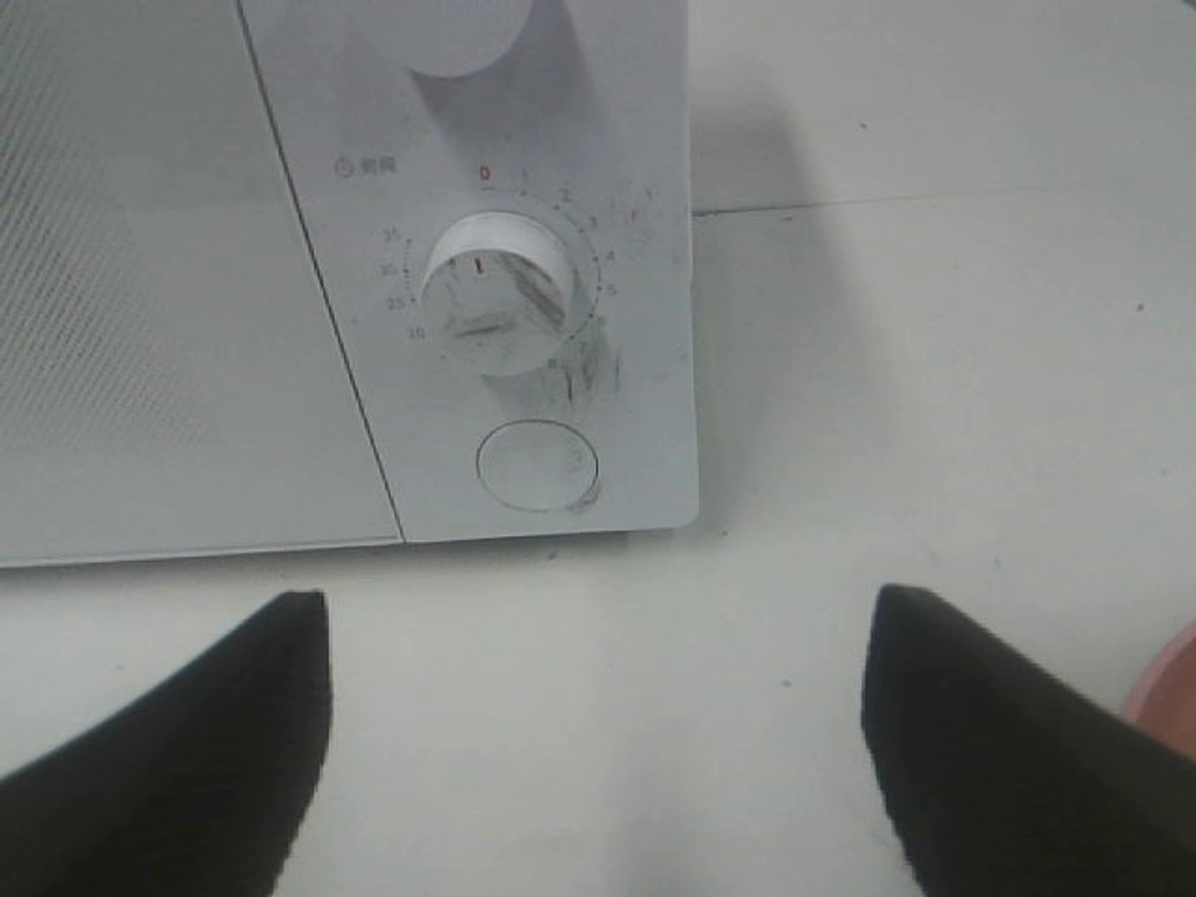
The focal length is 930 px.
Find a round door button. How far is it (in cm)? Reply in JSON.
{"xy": [531, 466], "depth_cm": 27.2}
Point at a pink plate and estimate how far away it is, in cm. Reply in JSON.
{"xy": [1167, 683], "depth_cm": 22.0}
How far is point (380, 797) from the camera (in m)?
0.247
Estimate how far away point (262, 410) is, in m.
0.266
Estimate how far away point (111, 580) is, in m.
0.320
